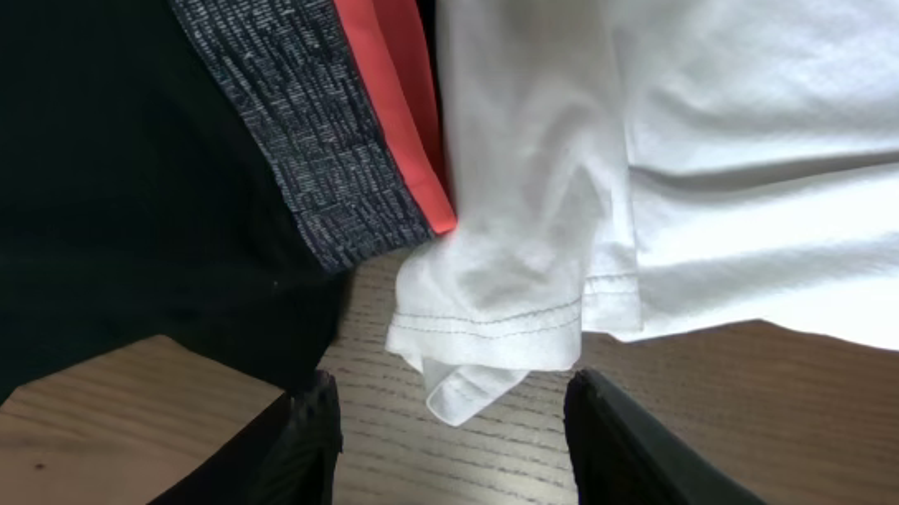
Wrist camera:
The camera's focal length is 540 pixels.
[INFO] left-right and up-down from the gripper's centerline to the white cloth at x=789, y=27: 0.119 metres right and 0.047 metres up
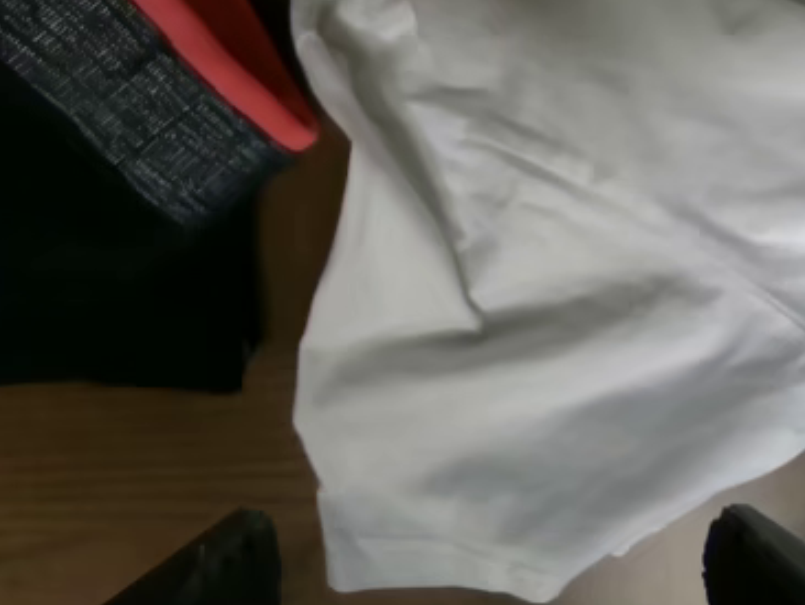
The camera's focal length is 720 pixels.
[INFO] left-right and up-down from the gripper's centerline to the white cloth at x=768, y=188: 0.087 metres right and 0.002 metres up
